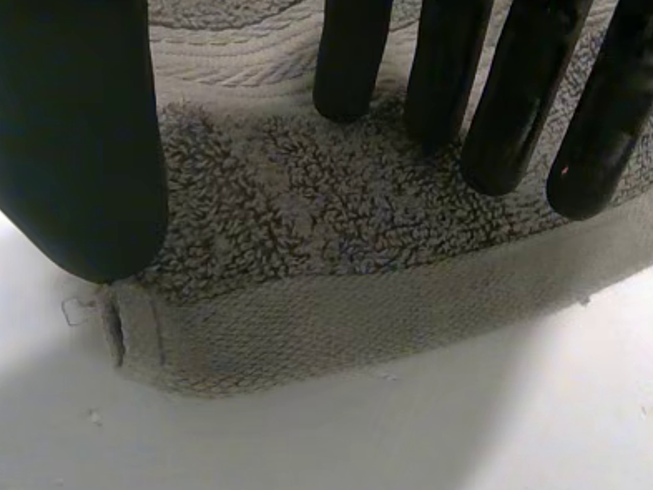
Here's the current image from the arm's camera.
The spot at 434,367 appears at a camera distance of 12.6 centimetres.
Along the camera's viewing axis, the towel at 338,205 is 14.5 centimetres out.
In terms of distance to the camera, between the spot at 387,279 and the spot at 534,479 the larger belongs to the spot at 387,279.
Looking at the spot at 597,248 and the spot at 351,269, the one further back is the spot at 597,248.
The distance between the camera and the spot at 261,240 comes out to 13.4 centimetres.
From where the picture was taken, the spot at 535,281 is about 15.1 centimetres away.
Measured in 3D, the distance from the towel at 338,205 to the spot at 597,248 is 7.1 centimetres.
